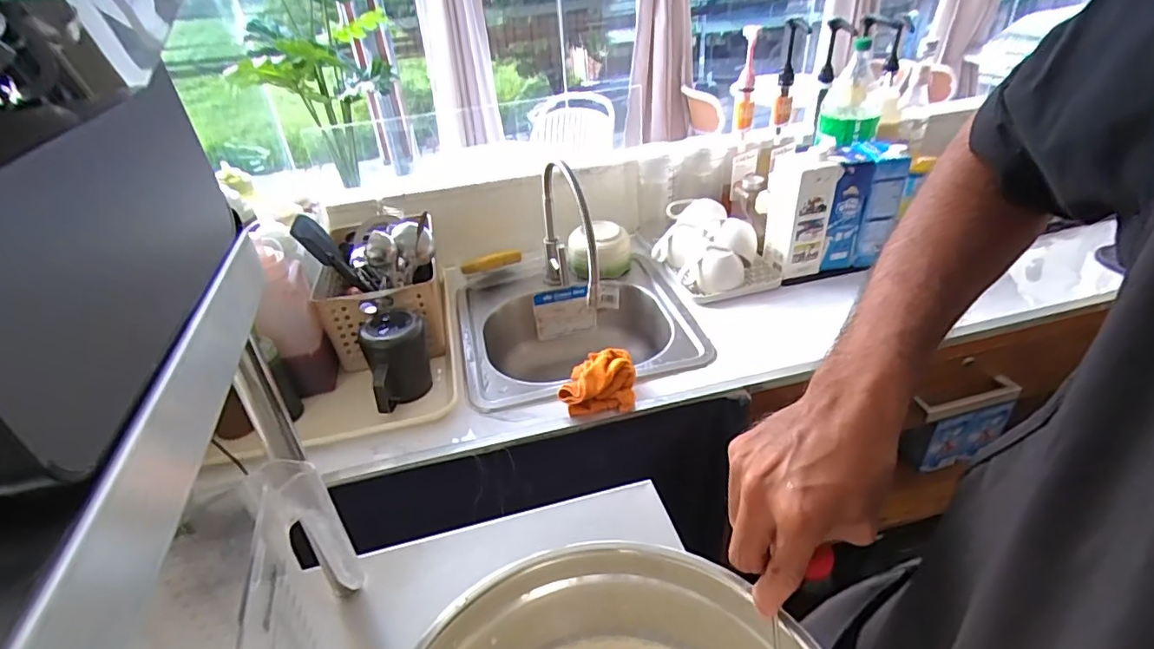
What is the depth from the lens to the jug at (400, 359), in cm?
80.9
